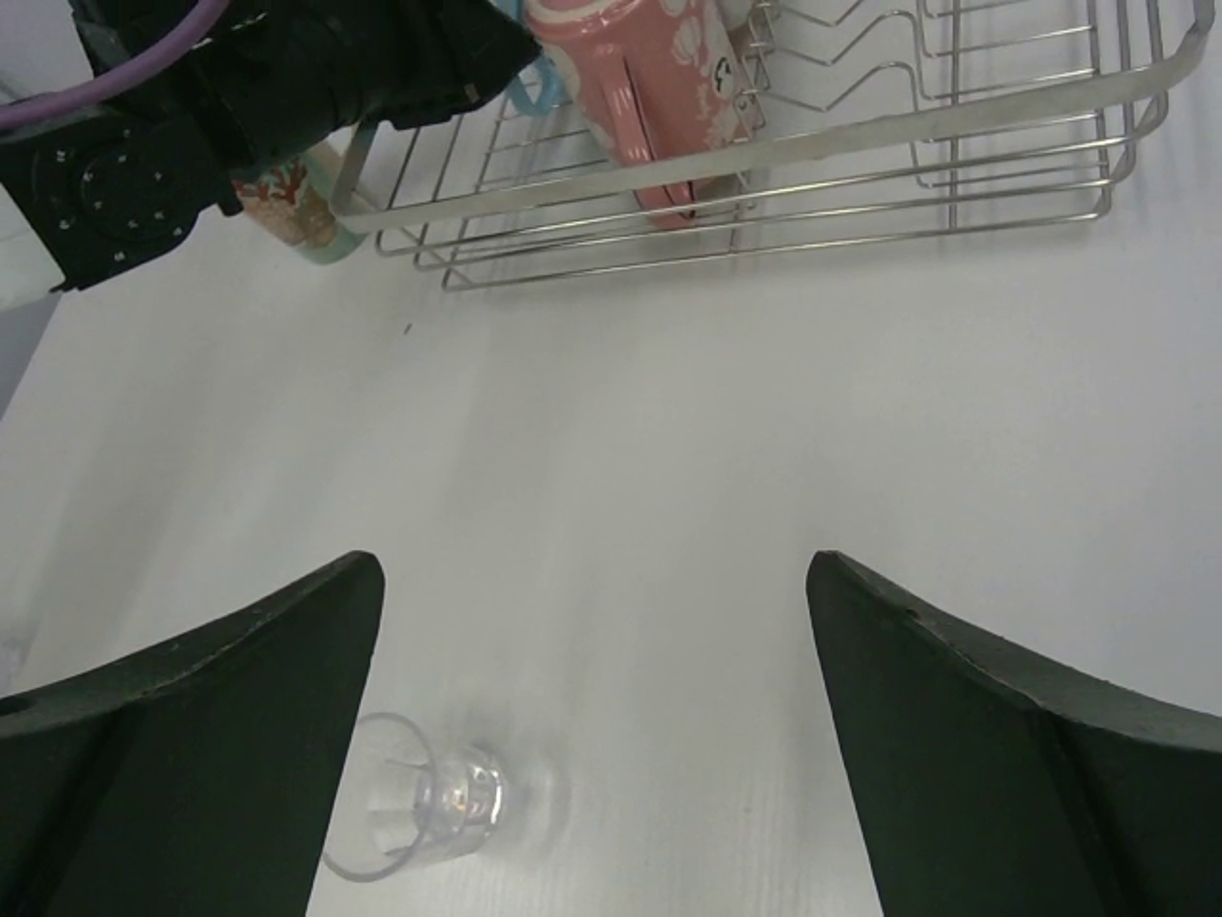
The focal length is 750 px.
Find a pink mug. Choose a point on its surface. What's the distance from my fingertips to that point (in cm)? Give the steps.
Where the fingertips would meet: pixel (592, 567), depth ≈ 14.9 cm
Pink mug: pixel (652, 67), depth ≈ 35.8 cm
Forward = object depth - fingertip depth = 35.8 - 14.9 = 20.9 cm
Right of the fingertips ≈ 2.4 cm
Down from the fingertips ≈ -21.2 cm
Straight-line distance = √(forward² + right² + down²) = √(20.9² + 2.4² + (-21.2)²) = 29.9 cm
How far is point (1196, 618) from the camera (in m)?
0.273
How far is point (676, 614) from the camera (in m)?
0.356
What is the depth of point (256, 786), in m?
0.096
